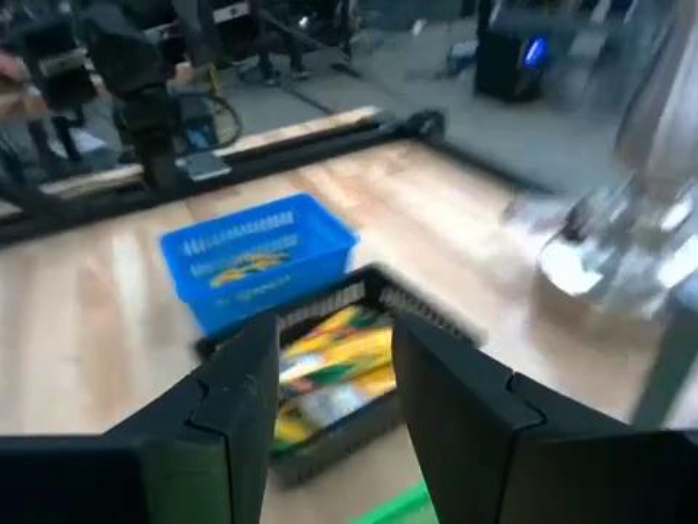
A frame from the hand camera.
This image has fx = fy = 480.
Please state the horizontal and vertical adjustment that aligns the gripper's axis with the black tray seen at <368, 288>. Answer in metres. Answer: right: 0.042, then down: 0.093
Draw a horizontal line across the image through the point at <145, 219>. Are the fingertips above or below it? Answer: below
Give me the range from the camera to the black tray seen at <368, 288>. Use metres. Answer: 0.364
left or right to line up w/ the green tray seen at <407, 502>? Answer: right
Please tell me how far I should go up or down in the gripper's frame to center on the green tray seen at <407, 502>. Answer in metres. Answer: down: 0.118
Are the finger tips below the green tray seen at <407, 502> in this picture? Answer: no
